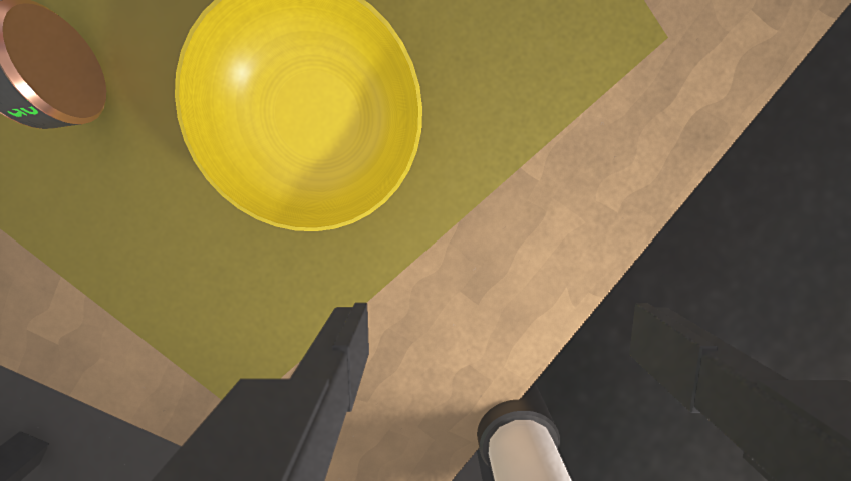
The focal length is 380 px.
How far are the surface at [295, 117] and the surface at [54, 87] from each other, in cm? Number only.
16.4
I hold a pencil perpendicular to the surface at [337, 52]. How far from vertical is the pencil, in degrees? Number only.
33
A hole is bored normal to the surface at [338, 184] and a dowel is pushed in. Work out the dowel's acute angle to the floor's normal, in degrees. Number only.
37
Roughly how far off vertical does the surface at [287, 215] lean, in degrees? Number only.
23
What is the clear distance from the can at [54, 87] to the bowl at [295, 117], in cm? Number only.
8.0
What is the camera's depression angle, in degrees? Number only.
74
